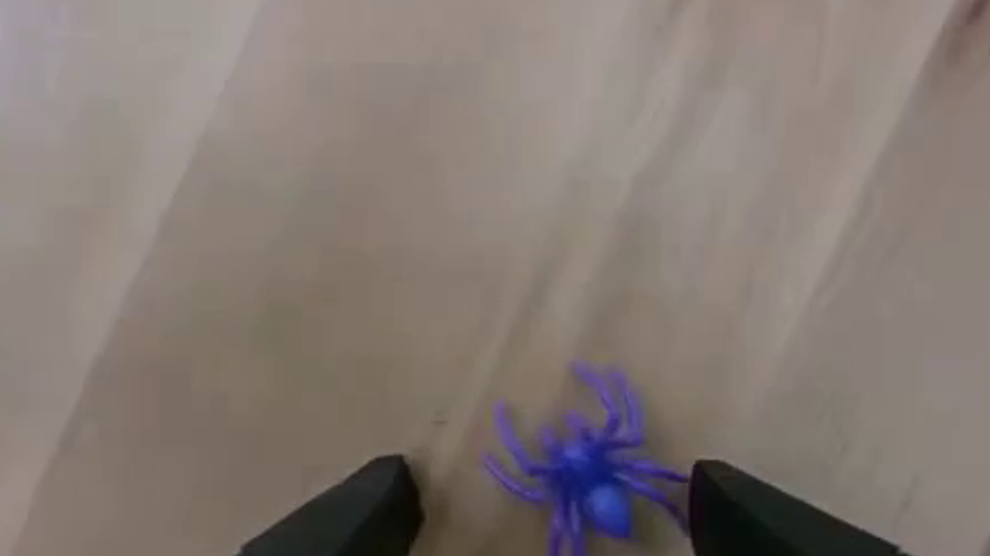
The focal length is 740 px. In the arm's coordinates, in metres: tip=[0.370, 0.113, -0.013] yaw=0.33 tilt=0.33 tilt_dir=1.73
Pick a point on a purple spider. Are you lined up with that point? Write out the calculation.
Purple spider: pixel (581, 477)
Going straight down, the gripper lands at: (557, 498)
Error right in the image ≈ 0.003 m
Error up in the image ≈ 0.004 m
Image right, in the arm's axes = (cos(yaw), sin(yaw)) = (cos(0.33), sin(0.33)) = (0.946, 0.324)
Image up, in the arm's axes = (-sin(yaw), cos(yaw)) = (-0.324, 0.946)
Move = error right × image right + error up × image up = 0.003 × (0.946, 0.324) + 0.004 × (-0.324, 0.946) = (0.002, 0.005) m
Goal = tip + move = (0.370, 0.113) + (0.002, 0.005) = (0.372, 0.118) m
Distance to move = √(0.002² + 0.005²) = 0.005 m
Lined up (within 0.02 m)? 0.005 < 0.02, so yes
